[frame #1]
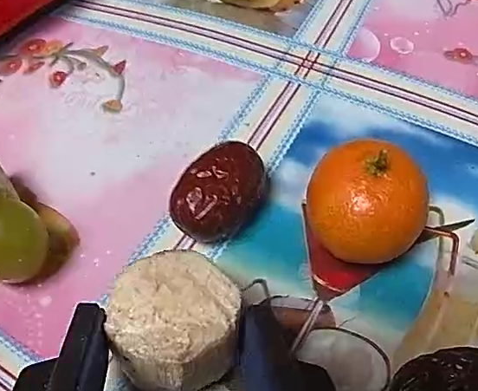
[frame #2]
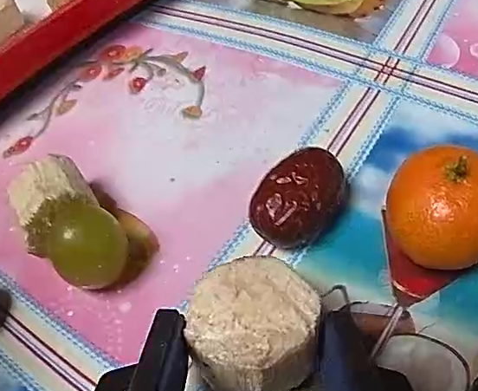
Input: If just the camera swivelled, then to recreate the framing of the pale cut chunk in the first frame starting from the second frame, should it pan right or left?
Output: right
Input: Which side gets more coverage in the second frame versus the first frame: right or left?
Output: left
